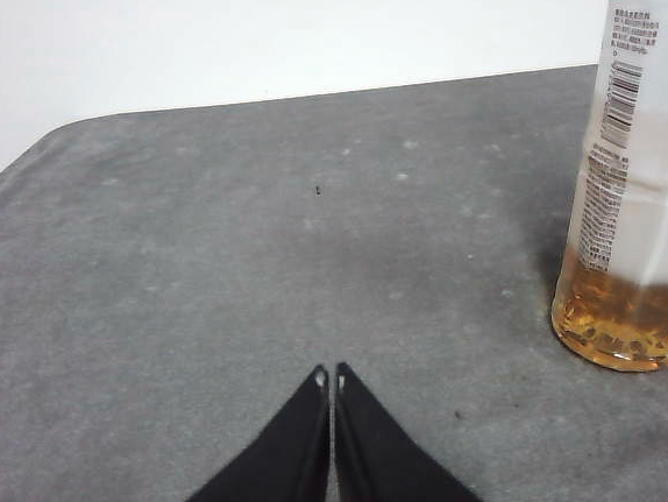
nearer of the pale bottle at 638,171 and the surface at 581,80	pale bottle at 638,171
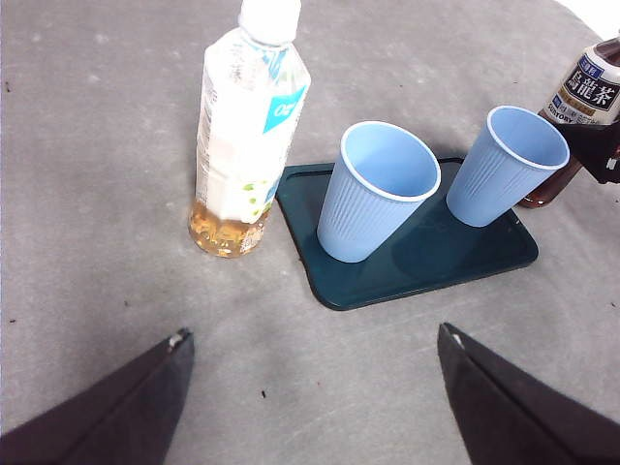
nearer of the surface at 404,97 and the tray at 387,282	tray at 387,282
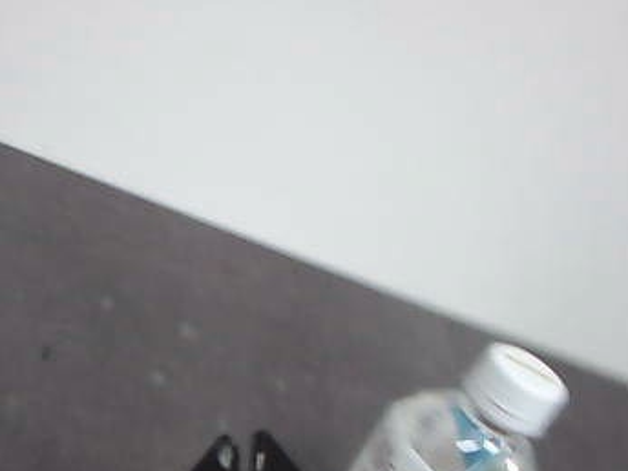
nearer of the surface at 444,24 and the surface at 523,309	surface at 444,24
